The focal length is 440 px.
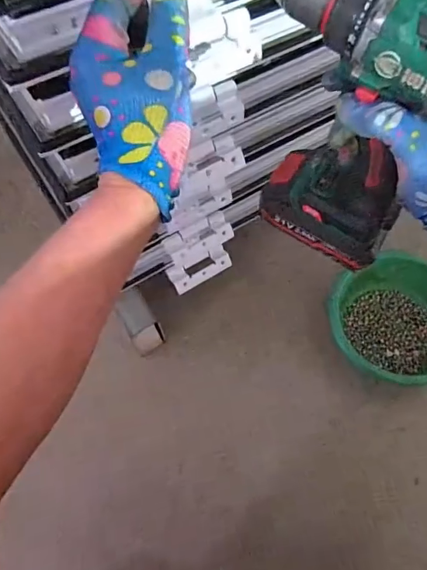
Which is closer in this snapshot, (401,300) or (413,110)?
(413,110)

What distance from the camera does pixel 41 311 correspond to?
276 mm

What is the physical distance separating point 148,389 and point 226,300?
19.2 cm

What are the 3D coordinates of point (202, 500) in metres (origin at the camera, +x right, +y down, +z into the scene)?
(-0.016, 0.338, 0.696)

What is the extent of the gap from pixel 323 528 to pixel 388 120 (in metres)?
0.63

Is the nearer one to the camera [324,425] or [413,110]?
[413,110]

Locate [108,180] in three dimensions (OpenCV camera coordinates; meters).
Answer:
(-0.066, -0.067, 0.289)

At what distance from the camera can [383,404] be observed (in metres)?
0.68

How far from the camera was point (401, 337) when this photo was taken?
0.72m

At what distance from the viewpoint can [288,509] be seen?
2.253 feet

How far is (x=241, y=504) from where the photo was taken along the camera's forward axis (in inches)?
27.45

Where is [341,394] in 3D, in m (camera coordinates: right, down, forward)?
(0.209, 0.178, 0.702)

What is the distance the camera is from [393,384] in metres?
0.69

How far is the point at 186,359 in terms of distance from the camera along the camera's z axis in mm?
739

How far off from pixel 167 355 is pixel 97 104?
1.676ft

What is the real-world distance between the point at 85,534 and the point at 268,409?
0.32 metres

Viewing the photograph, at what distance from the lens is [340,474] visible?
0.68 meters

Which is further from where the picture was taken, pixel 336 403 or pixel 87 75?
pixel 336 403

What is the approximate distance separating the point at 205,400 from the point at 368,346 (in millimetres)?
286

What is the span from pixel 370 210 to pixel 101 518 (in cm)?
56.9

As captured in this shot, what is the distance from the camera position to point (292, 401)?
2.384 feet
